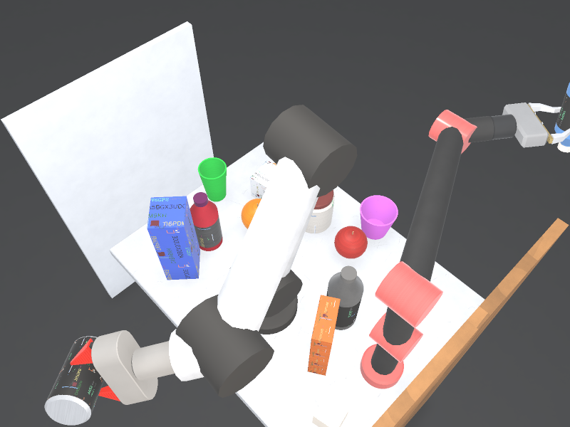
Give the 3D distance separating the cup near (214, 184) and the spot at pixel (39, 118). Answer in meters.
about 0.453 metres
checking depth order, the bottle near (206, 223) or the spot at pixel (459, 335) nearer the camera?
the spot at pixel (459, 335)
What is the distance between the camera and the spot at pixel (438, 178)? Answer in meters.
about 0.868 metres
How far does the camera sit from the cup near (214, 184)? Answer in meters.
about 1.213 metres
